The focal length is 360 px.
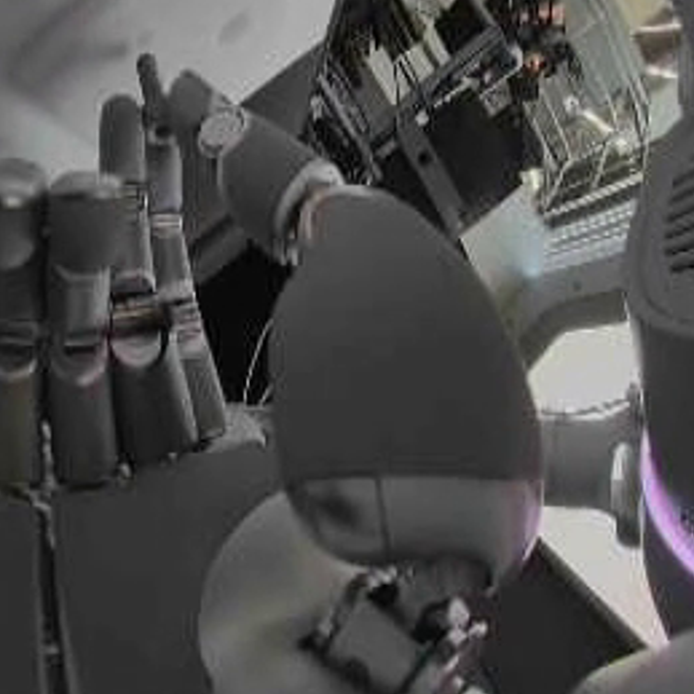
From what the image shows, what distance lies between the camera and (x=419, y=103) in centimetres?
104.0

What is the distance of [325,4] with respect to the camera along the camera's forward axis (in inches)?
7.31

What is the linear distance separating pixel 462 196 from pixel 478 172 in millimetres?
96

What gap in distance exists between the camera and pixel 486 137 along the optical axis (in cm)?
113.4

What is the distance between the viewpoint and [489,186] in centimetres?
113.8

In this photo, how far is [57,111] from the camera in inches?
3.56

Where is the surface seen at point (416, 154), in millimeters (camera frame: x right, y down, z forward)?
(239, -469, 1073)

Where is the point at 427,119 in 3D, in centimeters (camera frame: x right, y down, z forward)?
(29.7, -58.2, 110.4)

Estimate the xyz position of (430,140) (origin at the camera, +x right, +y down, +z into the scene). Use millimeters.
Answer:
(297, -518, 1104)

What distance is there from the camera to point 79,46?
7.5cm

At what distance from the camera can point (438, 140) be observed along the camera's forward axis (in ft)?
3.643

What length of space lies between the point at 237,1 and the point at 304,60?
0.143m

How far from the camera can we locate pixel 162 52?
11.0 centimetres

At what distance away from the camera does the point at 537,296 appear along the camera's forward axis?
3.554 meters

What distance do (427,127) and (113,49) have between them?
1181 mm

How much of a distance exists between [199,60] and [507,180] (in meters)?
1.234
